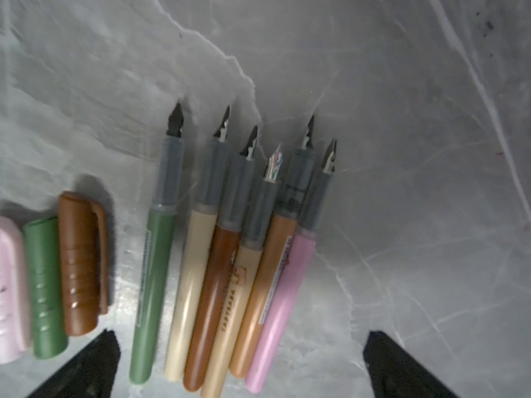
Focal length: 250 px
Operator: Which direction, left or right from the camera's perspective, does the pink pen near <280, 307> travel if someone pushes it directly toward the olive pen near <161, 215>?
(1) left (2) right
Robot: (1) left
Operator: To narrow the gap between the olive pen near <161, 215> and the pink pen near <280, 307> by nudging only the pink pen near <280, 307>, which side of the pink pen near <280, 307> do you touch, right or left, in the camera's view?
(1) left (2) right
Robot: (2) right
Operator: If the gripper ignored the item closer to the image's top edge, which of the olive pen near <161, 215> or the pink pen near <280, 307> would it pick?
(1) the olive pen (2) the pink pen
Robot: (2) the pink pen
